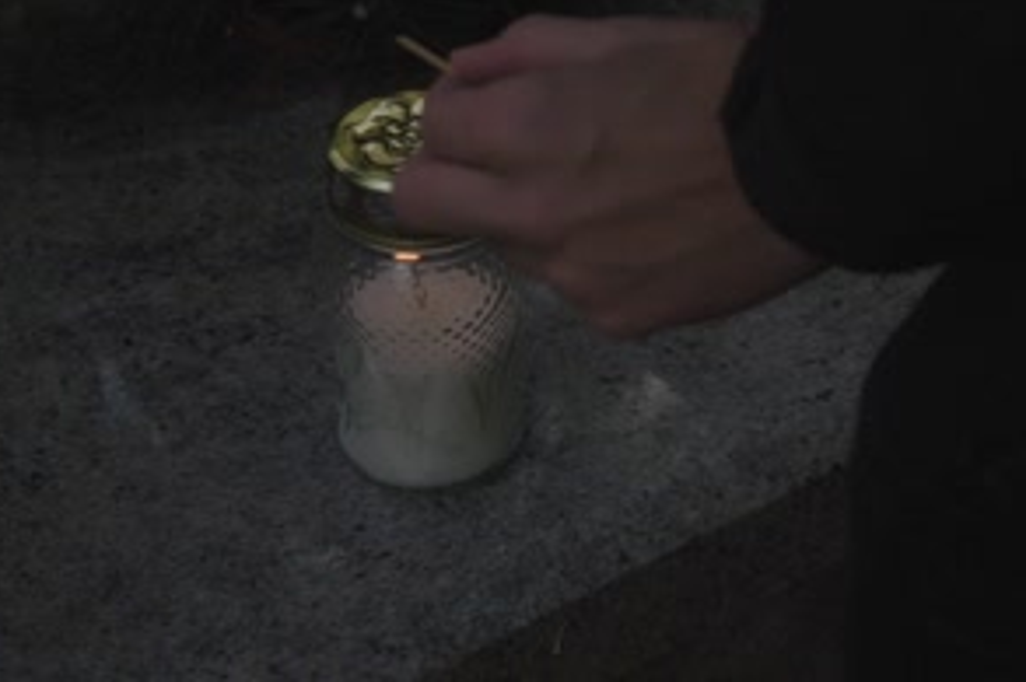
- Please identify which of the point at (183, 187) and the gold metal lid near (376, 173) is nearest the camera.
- That would be the gold metal lid near (376, 173).
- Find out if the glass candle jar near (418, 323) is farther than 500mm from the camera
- Yes.
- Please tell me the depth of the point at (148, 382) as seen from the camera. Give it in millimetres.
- 1185mm from the camera.
